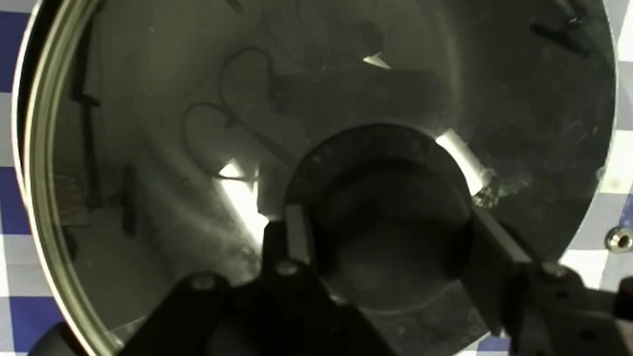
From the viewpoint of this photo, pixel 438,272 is 16 centimetres away.
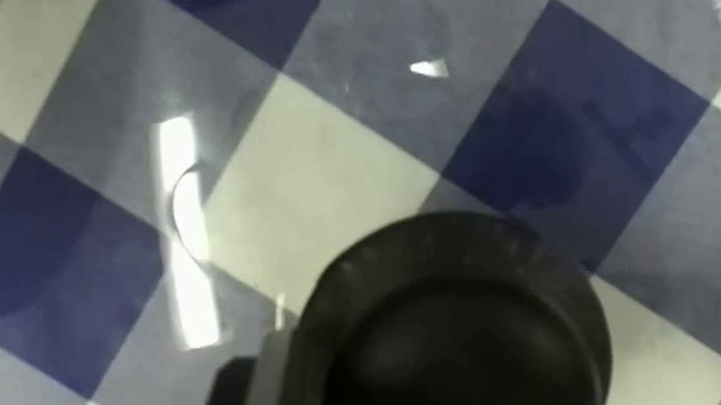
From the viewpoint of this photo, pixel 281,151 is 20 centimetres away.
